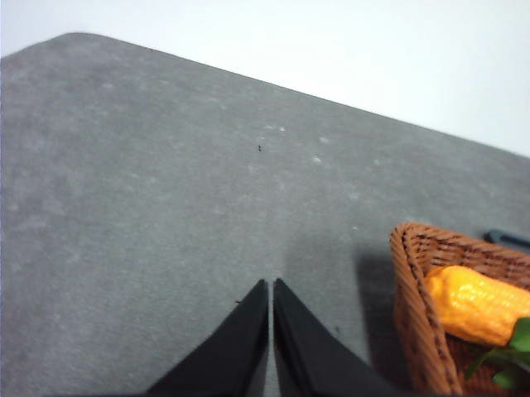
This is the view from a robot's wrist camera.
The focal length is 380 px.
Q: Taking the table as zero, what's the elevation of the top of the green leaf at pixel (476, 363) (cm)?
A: 3 cm.
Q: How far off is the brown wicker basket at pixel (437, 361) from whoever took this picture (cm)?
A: 19 cm.
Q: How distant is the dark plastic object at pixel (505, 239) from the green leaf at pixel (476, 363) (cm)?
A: 26 cm.
